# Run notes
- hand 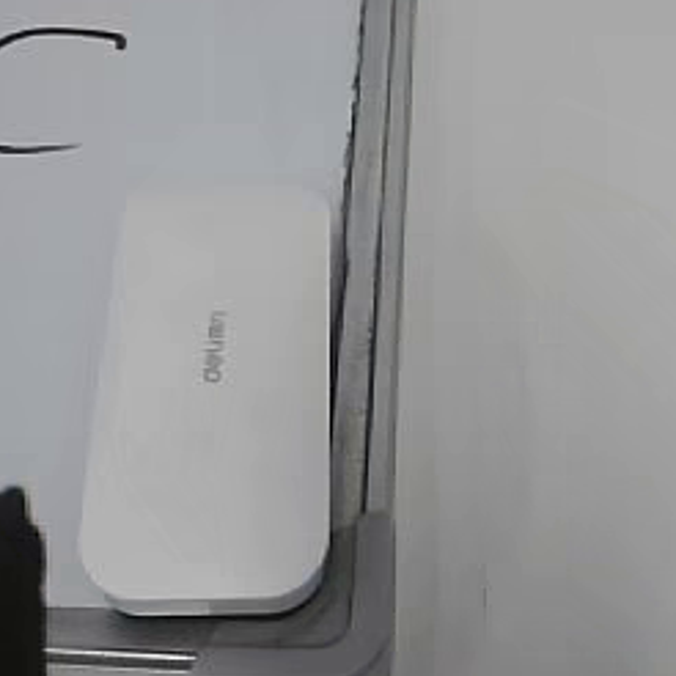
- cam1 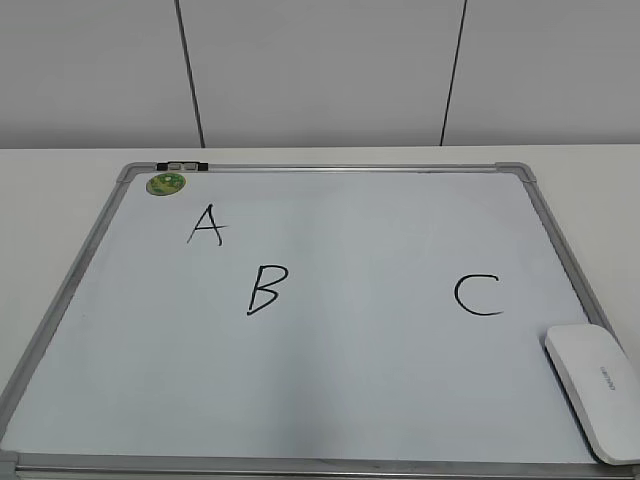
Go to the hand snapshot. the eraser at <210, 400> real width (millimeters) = 68
